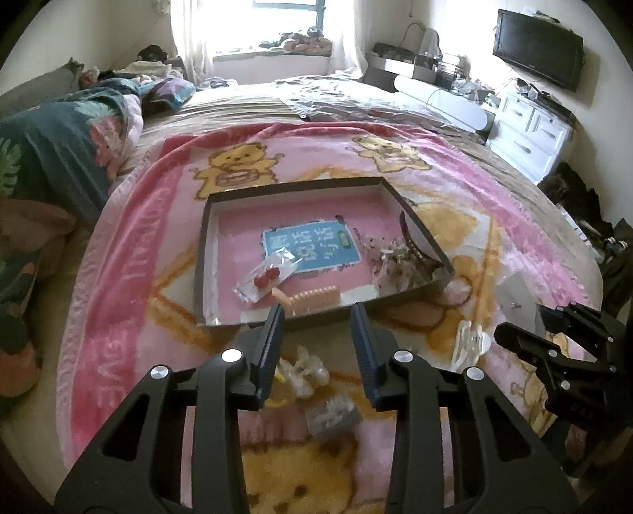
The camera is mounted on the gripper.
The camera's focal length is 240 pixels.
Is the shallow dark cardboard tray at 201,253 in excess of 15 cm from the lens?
yep

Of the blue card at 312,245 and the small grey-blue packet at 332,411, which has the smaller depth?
the small grey-blue packet

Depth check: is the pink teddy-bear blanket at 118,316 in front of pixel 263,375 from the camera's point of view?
nope

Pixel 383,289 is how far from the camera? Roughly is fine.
28 cm

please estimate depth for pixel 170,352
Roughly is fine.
22 cm

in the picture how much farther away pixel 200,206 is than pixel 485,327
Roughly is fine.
13 cm

